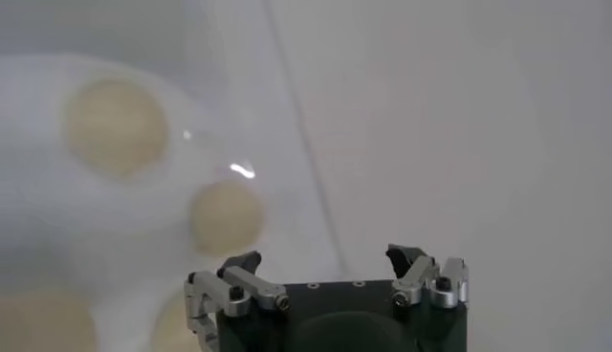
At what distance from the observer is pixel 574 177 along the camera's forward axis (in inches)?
14.21

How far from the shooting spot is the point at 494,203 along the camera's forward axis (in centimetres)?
41.3

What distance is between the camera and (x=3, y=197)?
0.213 meters

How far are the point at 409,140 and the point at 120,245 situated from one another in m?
0.385

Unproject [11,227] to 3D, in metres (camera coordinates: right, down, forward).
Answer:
(-0.203, 0.031, 0.213)

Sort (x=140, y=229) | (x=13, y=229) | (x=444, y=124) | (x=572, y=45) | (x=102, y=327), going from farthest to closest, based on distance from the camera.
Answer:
(x=444, y=124) > (x=572, y=45) > (x=140, y=229) > (x=102, y=327) > (x=13, y=229)

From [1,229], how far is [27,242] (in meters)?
0.017

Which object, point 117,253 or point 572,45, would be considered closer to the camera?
point 117,253

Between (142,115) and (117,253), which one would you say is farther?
(142,115)

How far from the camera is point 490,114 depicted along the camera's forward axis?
15.74 inches

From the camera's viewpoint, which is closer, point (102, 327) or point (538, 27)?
point (102, 327)

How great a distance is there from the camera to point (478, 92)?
0.403 metres

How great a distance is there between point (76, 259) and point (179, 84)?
0.214 meters

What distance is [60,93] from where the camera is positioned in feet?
0.814

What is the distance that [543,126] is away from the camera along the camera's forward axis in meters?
0.370

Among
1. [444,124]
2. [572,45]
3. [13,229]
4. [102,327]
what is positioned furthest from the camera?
[444,124]

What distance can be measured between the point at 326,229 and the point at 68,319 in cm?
38.2

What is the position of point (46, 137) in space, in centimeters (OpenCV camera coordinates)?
(-20.1, -3.4, 23.8)

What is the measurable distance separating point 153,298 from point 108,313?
0.038 m

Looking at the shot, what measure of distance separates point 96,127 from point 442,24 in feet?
1.382

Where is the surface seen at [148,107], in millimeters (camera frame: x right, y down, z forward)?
(-160, -74, 313)

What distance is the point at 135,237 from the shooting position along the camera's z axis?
0.921 ft

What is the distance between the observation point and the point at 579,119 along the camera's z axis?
13.78 inches
